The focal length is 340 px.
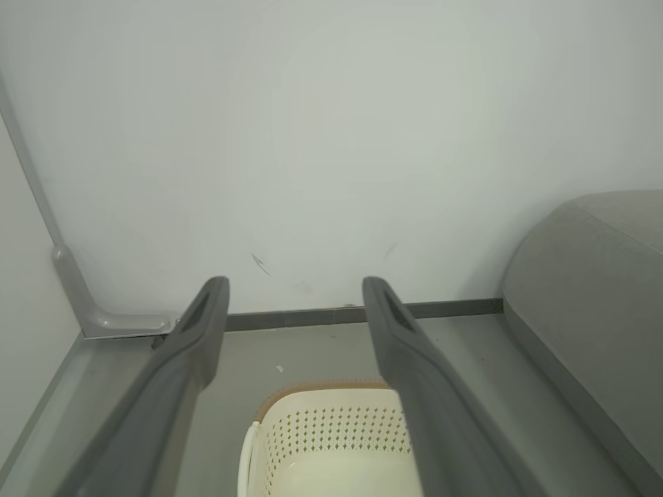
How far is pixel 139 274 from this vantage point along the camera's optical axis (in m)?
0.568

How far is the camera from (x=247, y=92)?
450 millimetres

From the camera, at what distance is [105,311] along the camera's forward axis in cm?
55.6

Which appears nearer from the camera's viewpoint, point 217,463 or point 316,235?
point 217,463

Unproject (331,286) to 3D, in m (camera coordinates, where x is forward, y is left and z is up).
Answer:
(0.672, 0.001, -0.076)

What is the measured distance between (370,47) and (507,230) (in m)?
0.430

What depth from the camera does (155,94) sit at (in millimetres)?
428

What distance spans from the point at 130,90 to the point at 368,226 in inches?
16.50

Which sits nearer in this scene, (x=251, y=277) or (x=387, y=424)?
(x=387, y=424)

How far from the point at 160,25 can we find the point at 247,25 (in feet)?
0.352

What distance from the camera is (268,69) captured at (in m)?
0.439

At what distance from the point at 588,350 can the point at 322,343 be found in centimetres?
41.9

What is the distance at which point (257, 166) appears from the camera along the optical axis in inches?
20.04

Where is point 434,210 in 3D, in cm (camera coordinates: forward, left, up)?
(61.3, -18.2, 6.7)

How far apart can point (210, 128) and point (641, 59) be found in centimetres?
66.3

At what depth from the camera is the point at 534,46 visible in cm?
48.6

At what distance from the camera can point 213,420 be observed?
1.685 feet

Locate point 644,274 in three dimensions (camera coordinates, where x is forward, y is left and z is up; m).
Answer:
(0.445, -0.396, -0.033)

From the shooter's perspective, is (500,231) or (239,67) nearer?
(239,67)

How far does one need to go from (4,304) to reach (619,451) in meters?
0.842

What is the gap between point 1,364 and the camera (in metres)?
0.365
